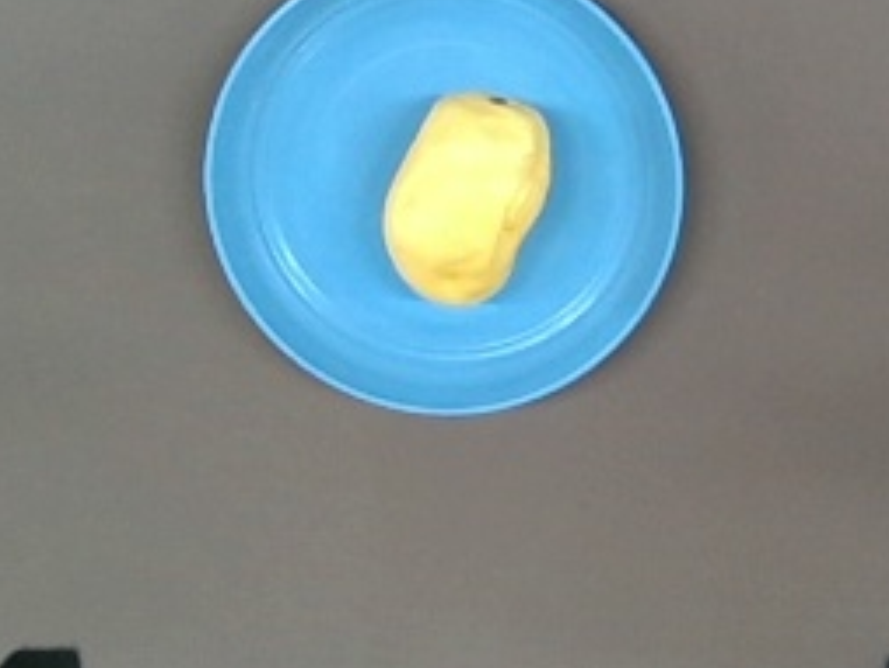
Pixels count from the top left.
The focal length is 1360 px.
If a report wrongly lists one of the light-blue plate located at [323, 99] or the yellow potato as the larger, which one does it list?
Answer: the yellow potato
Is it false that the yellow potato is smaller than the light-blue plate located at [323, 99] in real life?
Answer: no
